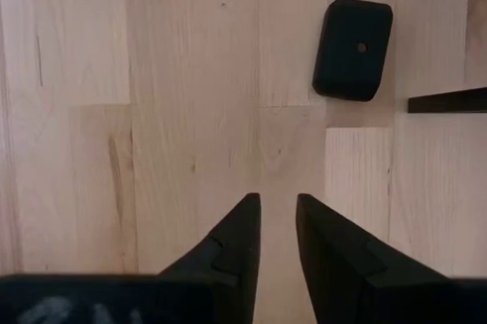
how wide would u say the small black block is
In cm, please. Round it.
4
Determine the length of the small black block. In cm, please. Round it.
6
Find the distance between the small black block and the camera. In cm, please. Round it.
20
